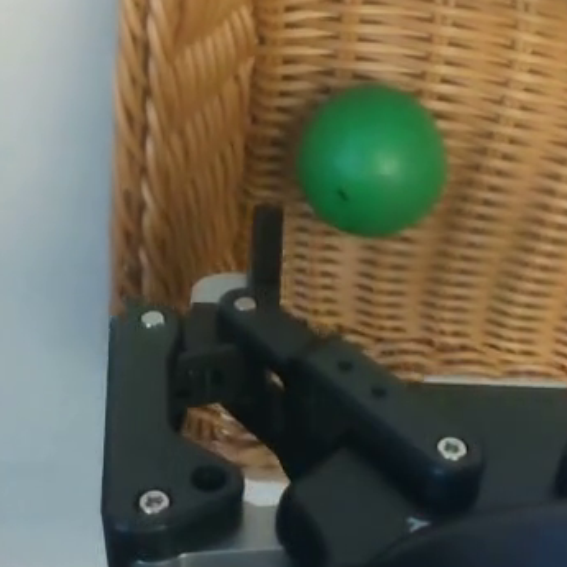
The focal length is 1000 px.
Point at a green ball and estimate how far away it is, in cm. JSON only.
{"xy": [370, 158], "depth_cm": 27.7}
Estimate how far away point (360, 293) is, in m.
0.352
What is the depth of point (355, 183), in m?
0.280
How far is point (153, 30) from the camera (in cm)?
24.4
